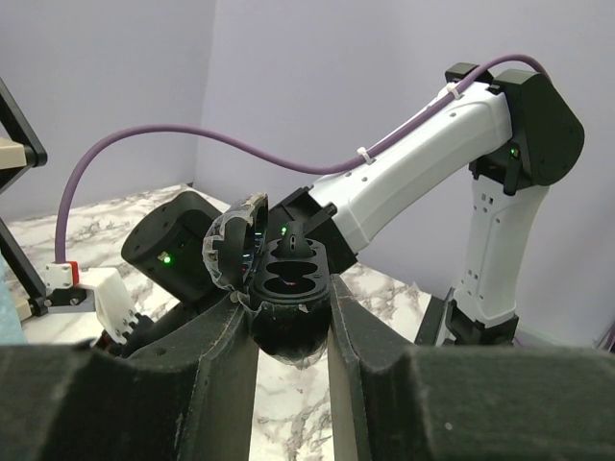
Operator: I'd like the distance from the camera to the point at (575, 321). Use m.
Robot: It's 0.734 m away.
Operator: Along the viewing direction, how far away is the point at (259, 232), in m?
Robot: Looks like 0.126 m.
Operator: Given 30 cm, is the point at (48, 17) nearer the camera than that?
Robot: Nope.
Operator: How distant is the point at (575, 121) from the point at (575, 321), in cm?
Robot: I'd say 56.3 cm.
